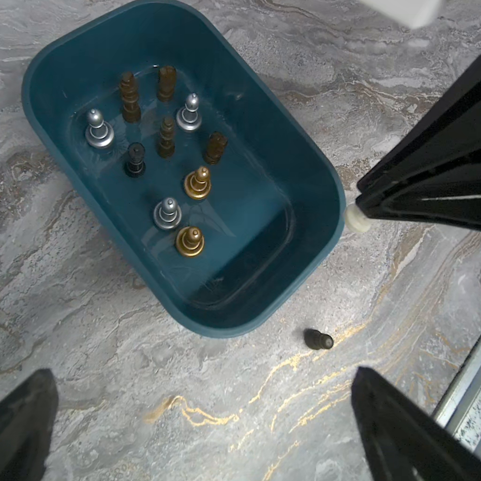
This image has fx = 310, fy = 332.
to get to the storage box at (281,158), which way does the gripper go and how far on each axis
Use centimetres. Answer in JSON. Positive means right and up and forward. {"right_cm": 6.5, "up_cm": 0.0, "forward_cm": 20.7}
